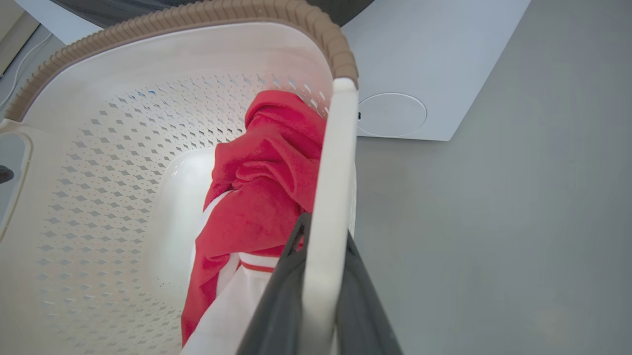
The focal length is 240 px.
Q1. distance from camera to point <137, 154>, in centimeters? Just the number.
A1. 24.2

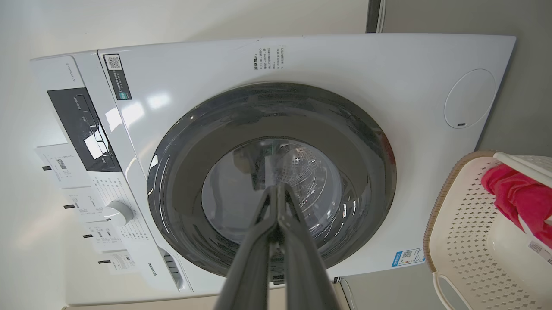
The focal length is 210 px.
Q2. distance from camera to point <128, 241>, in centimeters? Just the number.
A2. 53.2

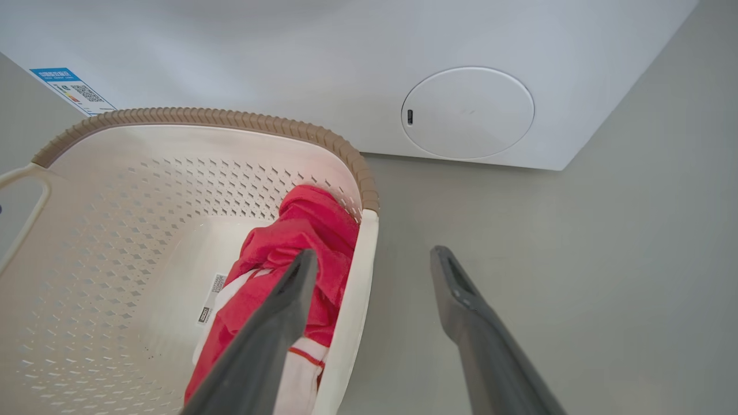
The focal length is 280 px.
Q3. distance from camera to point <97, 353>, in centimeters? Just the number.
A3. 23.8

